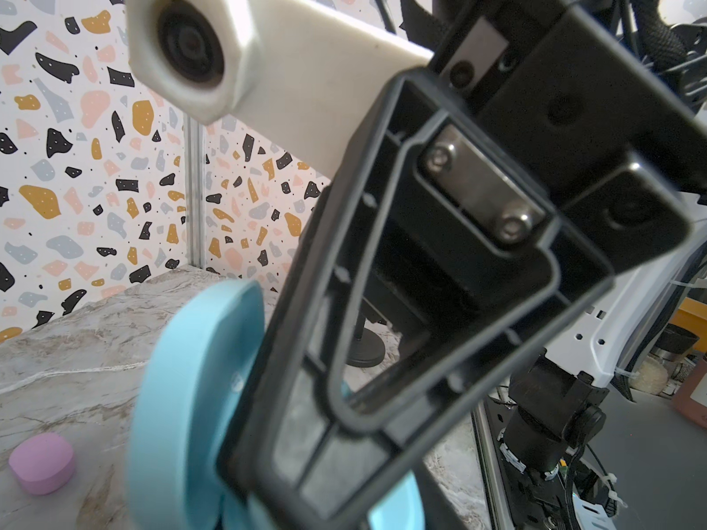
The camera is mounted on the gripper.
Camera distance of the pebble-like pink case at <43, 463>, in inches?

11.3 inches

